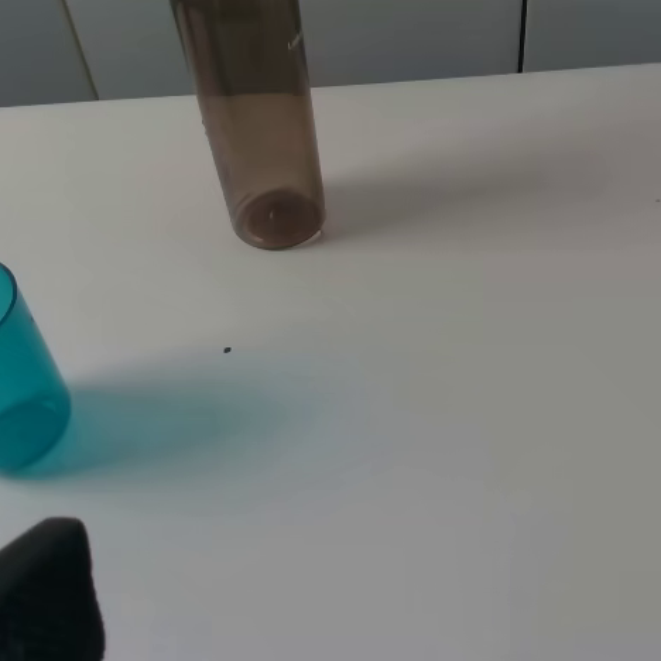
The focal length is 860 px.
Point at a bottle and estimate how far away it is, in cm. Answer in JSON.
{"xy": [240, 28], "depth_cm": 41.0}
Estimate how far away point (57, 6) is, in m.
0.74
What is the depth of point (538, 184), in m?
0.55
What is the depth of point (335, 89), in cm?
62.1
